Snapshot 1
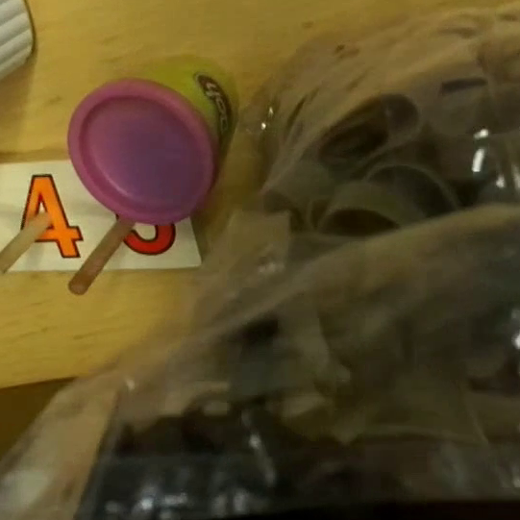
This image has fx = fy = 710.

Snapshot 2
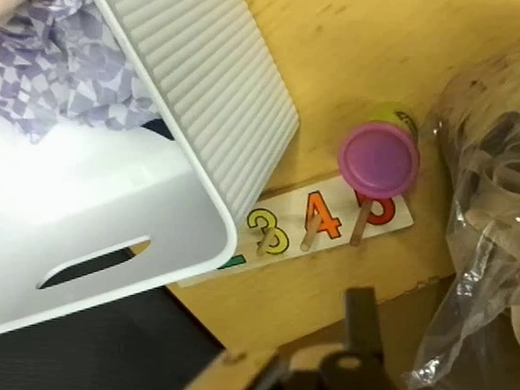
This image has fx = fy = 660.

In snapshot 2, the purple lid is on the right.
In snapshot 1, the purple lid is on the left.
